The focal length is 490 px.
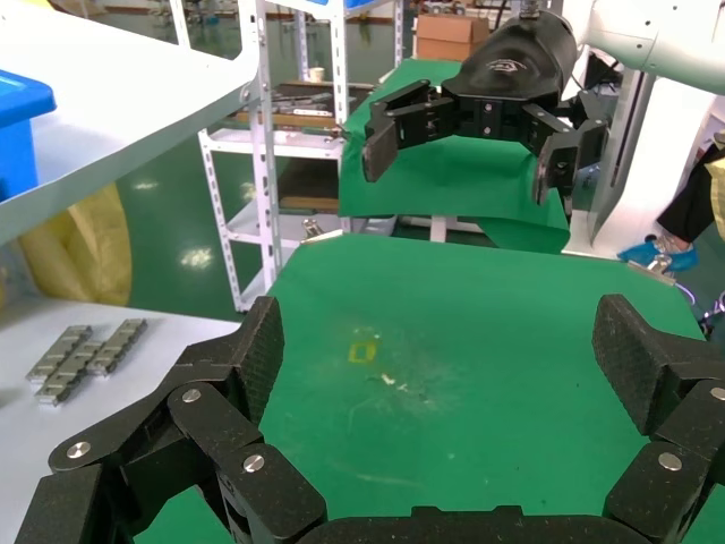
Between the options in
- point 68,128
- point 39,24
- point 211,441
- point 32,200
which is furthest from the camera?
point 39,24

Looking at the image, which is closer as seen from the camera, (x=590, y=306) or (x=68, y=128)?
(x=68, y=128)

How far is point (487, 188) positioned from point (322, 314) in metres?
0.79

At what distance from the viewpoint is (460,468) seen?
445 millimetres

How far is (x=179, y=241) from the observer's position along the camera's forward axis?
217.8 centimetres

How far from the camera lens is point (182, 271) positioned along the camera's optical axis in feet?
6.57

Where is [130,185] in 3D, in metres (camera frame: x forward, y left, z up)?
(2.626, 1.180, 0.444)

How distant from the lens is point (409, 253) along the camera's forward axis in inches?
29.74

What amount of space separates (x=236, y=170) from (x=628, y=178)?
1.98m

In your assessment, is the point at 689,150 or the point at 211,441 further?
the point at 689,150

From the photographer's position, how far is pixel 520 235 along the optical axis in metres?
1.32

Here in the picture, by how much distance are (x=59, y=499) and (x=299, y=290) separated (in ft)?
1.92

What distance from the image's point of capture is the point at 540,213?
126.9cm

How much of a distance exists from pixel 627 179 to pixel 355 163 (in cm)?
116.1

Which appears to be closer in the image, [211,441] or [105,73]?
[211,441]

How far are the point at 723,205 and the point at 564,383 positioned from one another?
1405 mm

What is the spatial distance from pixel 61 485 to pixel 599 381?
0.56 meters

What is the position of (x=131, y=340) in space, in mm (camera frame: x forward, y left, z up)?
(726, 326, -98)

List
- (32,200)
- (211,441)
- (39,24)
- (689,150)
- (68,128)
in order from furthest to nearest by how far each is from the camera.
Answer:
(689,150) → (39,24) → (68,128) → (32,200) → (211,441)

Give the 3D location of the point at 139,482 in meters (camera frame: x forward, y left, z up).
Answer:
(0.100, 0.044, -0.042)

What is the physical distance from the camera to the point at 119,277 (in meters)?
0.84

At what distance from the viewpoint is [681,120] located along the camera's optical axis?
1.67m

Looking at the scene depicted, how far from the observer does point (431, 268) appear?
0.72 m
